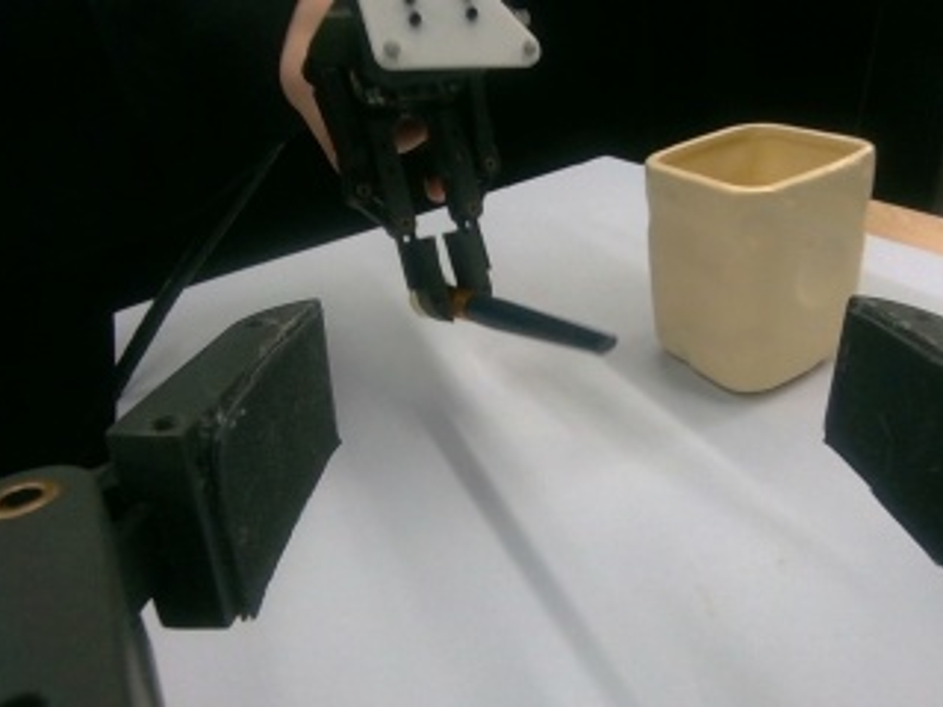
Depth reading at the makeup brush? (Use 'null' if it's out of view.)

About 26.5 centimeters.

the cream square cup, width
(Use 'null' if it's out of view.)

About 9.9 centimeters.

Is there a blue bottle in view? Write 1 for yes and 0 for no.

0

